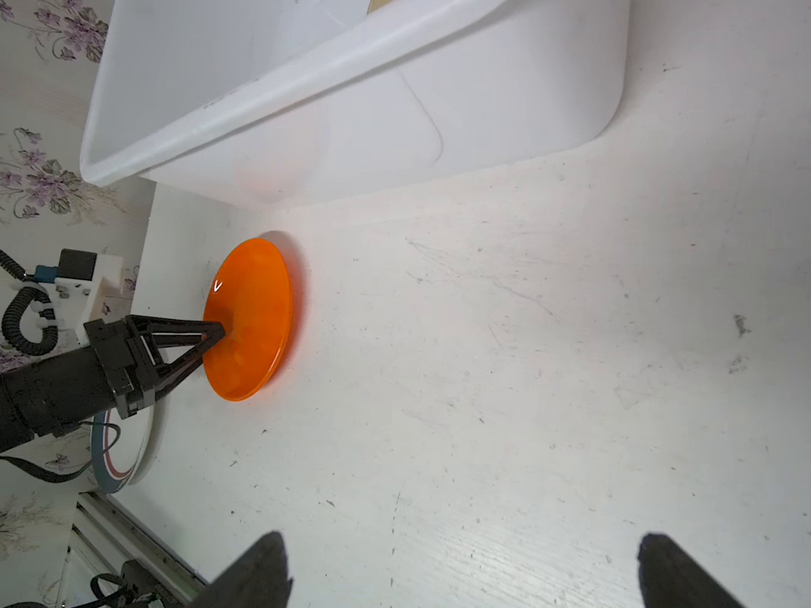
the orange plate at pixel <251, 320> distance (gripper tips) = 15.6 inches
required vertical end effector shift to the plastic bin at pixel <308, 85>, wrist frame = 3.6 inches up
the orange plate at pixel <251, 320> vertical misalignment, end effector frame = 4.1 inches down
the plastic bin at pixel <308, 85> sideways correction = 2.5 inches left
